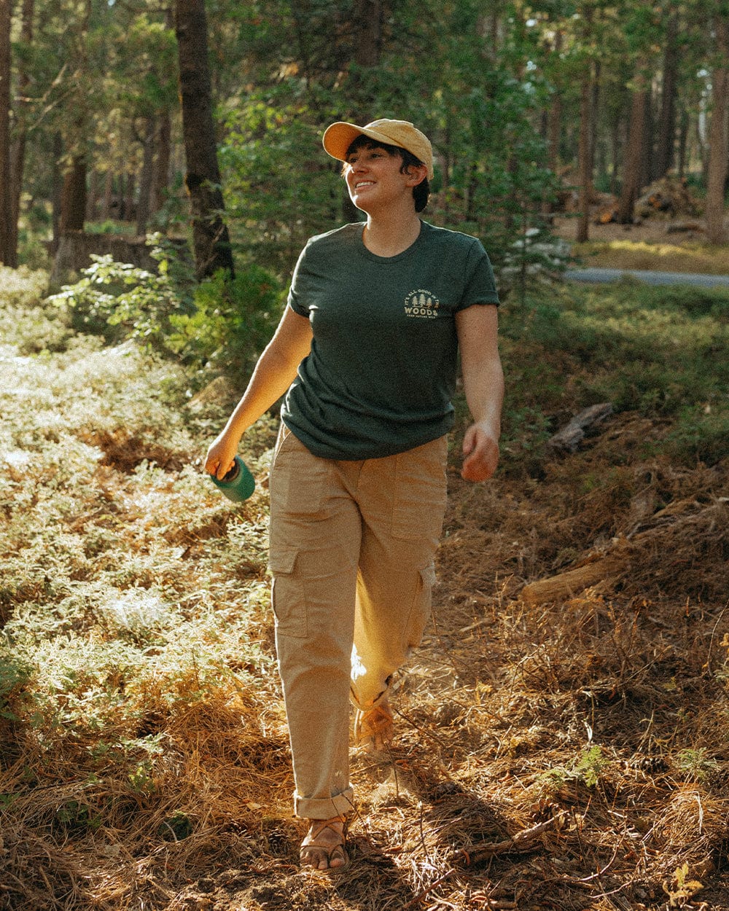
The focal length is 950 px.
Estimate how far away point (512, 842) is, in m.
3.08
